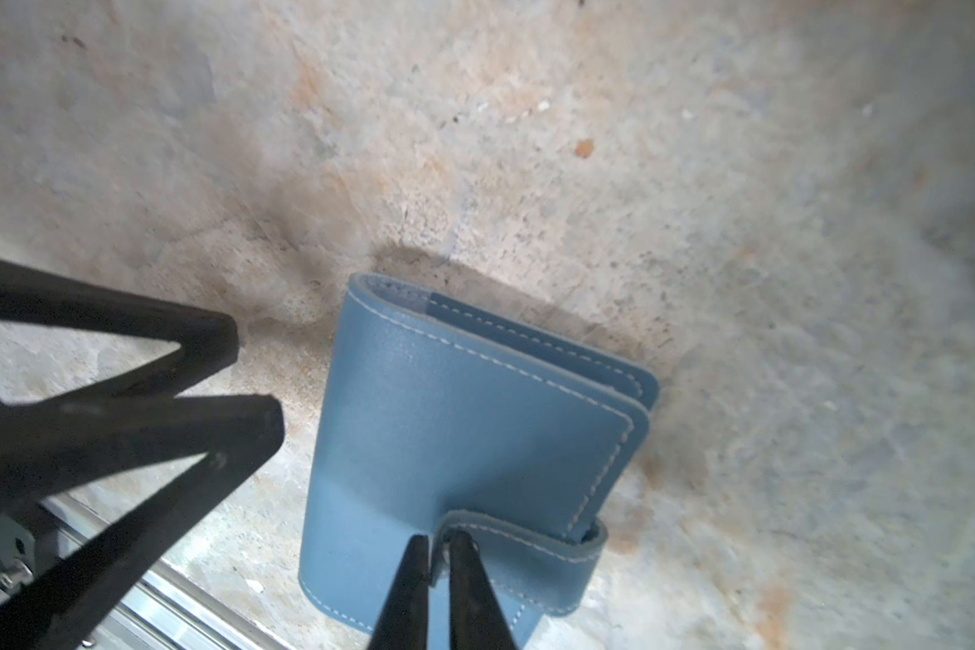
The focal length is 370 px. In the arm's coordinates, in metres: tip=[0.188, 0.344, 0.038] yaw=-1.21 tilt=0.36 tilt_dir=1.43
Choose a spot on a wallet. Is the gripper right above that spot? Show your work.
Wallet: pixel (483, 428)
Going straight down, the gripper lands at: (437, 533)
Error right in the picture ≈ 0.012 m
Error up in the picture ≈ 0.032 m
Picture right, in the arm's axes = (cos(yaw), sin(yaw)) = (cos(-1.21), sin(-1.21)) = (0.353, -0.936)
Picture up, in the arm's axes = (-sin(yaw), cos(yaw)) = (0.936, 0.353)
Move = error right · picture right + error up · picture up = 0.012 · (0.353, -0.936) + 0.032 · (0.936, 0.353) = (0.034, 0.000) m
Goal = tip + move = (0.188, 0.344) + (0.034, 0.000) = (0.222, 0.344) m
Length of the move = √(0.034² + 0.000²) = 0.034 m
Lined up (within 0.02 m)? 0.034 ≥ 0.02, so no
